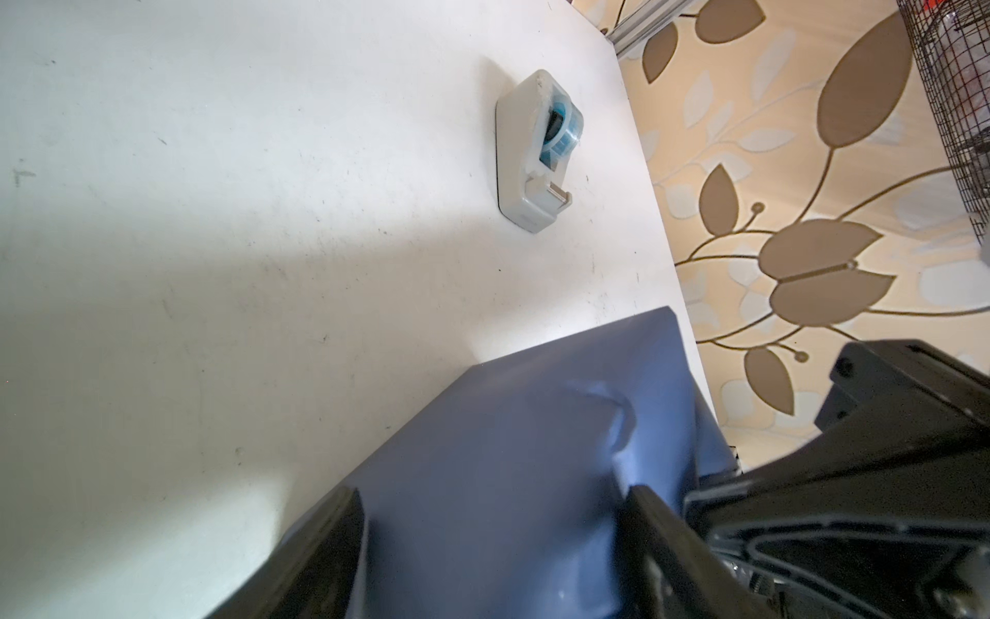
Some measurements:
<question>Where along the depth axis is the tape dispenser at (535, 155), counting from the camera? Answer in a sentence.</question>
<answer>It's 277 mm away.</answer>
<question>Ignore everything else; how wide is the tape dispenser at (535, 155)? Tell me briefly.</question>
<answer>Maybe 64 mm.</answer>
